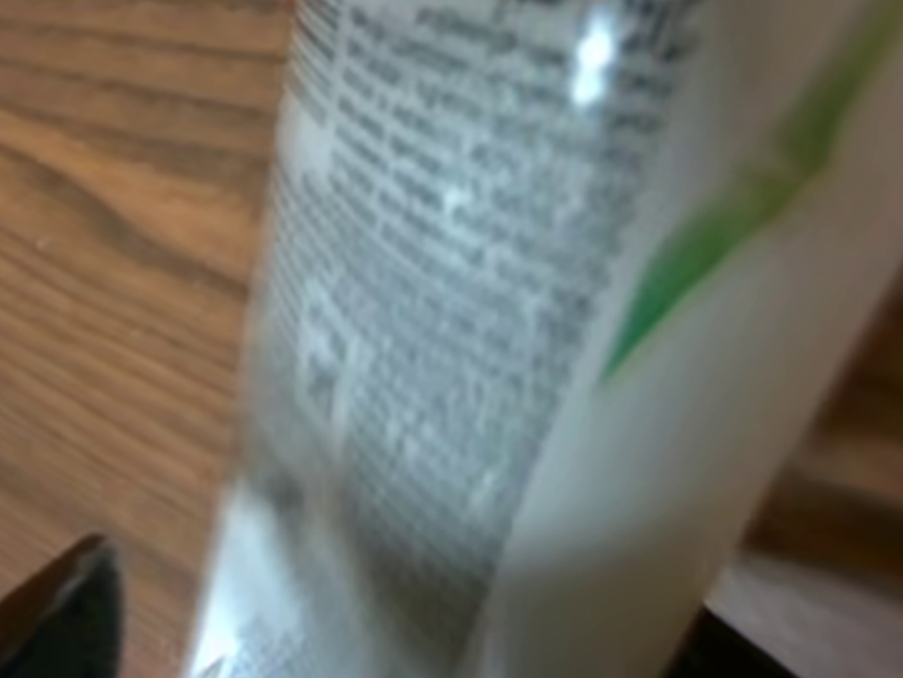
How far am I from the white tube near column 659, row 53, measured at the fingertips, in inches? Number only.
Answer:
2.6
